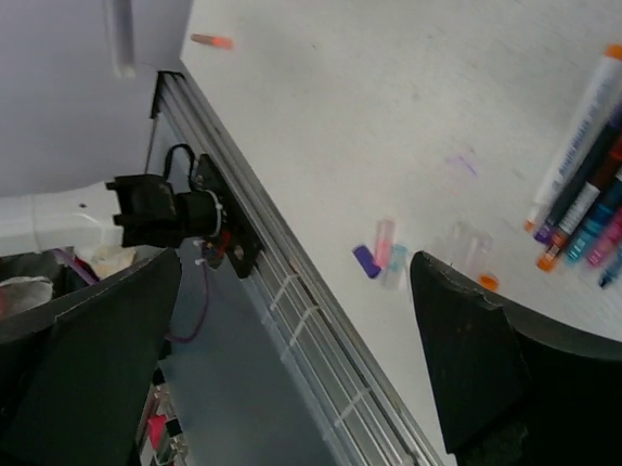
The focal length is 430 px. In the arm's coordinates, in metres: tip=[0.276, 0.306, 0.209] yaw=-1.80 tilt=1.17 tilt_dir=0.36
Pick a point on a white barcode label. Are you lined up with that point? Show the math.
White barcode label: at (587, 195)
Going straight down, the gripper lands at: (535, 238)
Error right in the picture ≈ 0.029 m
Error up in the picture ≈ 0.026 m
Picture right, in the arm's axes = (cos(yaw), sin(yaw)) = (cos(-1.80), sin(-1.80)) = (-0.227, -0.974)
Picture up, in the arm's axes = (-sin(yaw), cos(yaw)) = (0.974, -0.227)
Move = error right × picture right + error up × picture up = 0.029 × (-0.227, -0.974) + 0.026 × (0.974, -0.227) = (0.019, -0.034) m
New position = tip + move = (0.276, 0.306) + (0.019, -0.034) = (0.295, 0.272) m
Distance to move = √(0.019² + (-0.034)²) = 0.039 m
Lined up (within 0.02 m)? 0.039 ≥ 0.02, so no
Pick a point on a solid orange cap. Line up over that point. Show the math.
Solid orange cap: at (617, 51)
Going straight down, the gripper lands at: (535, 238)
Error right in the picture ≈ 0.043 m
Error up in the picture ≈ 0.101 m
Picture right, in the arm's axes = (cos(yaw), sin(yaw)) = (cos(-1.80), sin(-1.80)) = (-0.227, -0.974)
Picture up, in the arm's axes = (-sin(yaw), cos(yaw)) = (0.974, -0.227)
Move = error right × picture right + error up × picture up = 0.043 × (-0.227, -0.974) + 0.101 × (0.974, -0.227) = (0.089, -0.065) m
New position = tip + move = (0.276, 0.306) + (0.089, -0.065) = (0.365, 0.241) m
Distance to move = √(0.089² + (-0.065)²) = 0.110 m
Already lined up (within 0.02 m)? 0.110 ≥ 0.02, so no
